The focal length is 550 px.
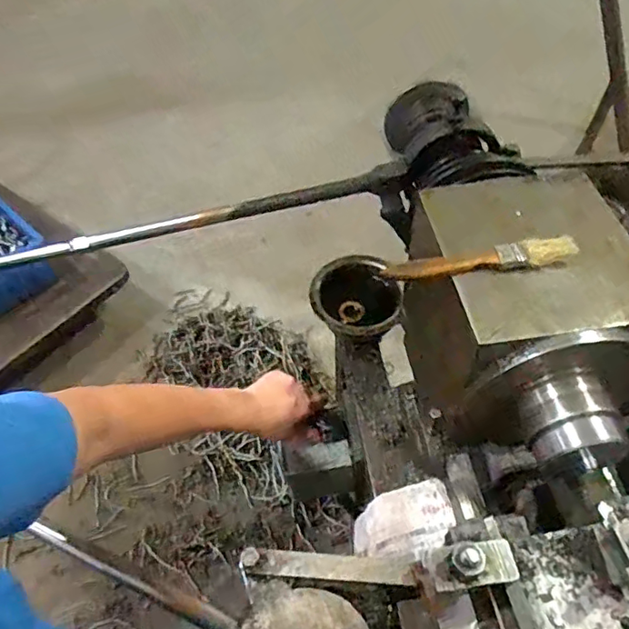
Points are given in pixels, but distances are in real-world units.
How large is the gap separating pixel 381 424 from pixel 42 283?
1114mm

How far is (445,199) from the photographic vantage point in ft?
1.623

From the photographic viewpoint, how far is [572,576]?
379 millimetres

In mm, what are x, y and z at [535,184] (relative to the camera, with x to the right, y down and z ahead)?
(201, -118, 496)

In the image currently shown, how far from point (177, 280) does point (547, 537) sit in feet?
4.880

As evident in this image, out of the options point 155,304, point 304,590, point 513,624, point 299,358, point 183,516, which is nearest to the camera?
point 513,624

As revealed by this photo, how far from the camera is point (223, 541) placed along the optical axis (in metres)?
1.294

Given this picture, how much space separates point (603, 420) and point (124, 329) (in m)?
1.594

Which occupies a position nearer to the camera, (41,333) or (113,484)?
(113,484)

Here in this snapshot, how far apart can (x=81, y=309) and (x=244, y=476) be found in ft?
2.113

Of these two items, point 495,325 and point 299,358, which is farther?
point 299,358

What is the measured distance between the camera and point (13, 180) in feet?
8.168

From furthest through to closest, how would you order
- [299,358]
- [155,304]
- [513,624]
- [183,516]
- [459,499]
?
[155,304]
[299,358]
[183,516]
[459,499]
[513,624]

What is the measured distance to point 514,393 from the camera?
42.4 centimetres

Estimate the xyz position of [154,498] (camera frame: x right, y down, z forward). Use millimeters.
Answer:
(-396, 457, 1354)

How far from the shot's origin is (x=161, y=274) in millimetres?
1702

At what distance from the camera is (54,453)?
0.357m

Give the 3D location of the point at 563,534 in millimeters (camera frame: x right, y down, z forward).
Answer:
(181, 160, 397)

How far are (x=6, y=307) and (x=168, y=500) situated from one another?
0.662 metres

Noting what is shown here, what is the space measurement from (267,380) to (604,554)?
0.400 metres

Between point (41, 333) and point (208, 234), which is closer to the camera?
point (41, 333)

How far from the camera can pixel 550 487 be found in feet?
1.626

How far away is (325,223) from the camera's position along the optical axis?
6.019 feet
